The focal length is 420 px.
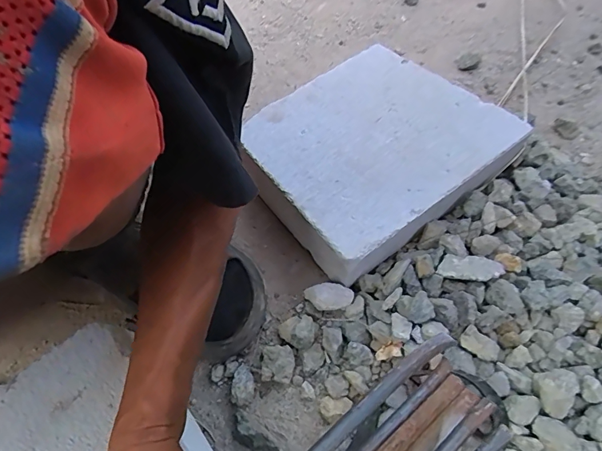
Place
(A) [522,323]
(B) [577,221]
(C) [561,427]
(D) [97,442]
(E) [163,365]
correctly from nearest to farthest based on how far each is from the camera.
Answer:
(E) [163,365] → (D) [97,442] → (C) [561,427] → (A) [522,323] → (B) [577,221]

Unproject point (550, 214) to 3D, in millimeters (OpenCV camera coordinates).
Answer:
(255, -11, 443)

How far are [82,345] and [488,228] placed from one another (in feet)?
1.260

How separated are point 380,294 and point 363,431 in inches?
4.85

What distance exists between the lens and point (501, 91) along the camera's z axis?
563 millimetres

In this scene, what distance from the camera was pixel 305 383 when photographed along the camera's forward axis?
393mm

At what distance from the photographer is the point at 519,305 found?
1.258ft

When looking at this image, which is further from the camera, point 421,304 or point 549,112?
point 549,112

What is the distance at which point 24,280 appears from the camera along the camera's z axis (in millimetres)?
420

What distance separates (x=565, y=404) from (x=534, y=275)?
4.43 inches

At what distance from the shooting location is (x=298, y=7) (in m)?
0.654

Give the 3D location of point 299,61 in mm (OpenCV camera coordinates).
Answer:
(-2, -233, 599)

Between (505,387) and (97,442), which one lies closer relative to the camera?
(97,442)

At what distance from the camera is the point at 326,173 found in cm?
41.1

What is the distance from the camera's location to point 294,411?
0.386m

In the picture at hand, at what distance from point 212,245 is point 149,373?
9.1 cm

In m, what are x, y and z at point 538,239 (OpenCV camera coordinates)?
(0.237, 0.014, 0.432)

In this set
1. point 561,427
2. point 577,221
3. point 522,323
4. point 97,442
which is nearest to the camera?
point 97,442

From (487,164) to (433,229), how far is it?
8.1cm

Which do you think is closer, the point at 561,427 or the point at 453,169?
the point at 561,427

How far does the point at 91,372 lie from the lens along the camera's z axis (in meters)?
0.322

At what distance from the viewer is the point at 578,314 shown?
378mm

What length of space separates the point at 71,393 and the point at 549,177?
508 mm
